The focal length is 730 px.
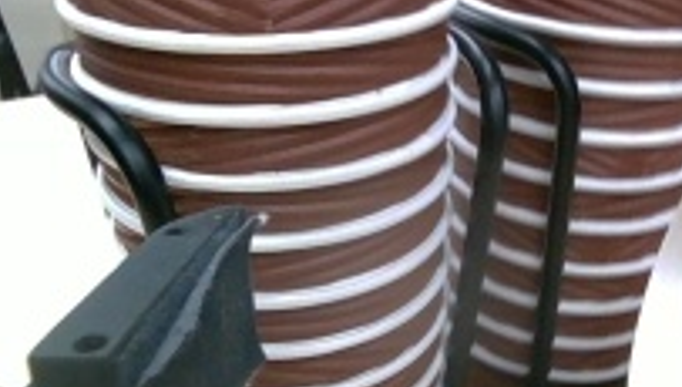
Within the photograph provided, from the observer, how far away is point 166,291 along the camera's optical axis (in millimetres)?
81

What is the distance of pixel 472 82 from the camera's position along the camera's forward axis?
0.638 ft

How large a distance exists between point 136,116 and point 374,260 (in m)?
0.058

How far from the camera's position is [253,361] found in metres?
0.101

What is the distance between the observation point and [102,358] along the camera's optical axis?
0.069 m

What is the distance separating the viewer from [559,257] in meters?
0.209

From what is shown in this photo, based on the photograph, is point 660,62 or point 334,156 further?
point 660,62

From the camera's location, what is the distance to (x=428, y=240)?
17.7 cm

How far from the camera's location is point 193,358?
82 mm

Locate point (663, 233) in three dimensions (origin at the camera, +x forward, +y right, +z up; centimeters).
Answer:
(21.6, 10.1, -1.3)

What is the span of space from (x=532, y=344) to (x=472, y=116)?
81 mm

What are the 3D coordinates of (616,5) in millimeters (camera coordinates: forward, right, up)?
(182, 72, 49)

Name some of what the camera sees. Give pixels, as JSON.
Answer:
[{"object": "black wire holder", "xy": [482, 217]}]

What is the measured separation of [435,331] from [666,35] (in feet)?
0.327

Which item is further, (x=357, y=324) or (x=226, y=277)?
(x=357, y=324)

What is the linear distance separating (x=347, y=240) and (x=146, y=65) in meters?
0.053

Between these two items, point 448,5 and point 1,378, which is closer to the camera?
point 448,5

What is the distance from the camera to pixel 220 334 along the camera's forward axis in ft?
0.293
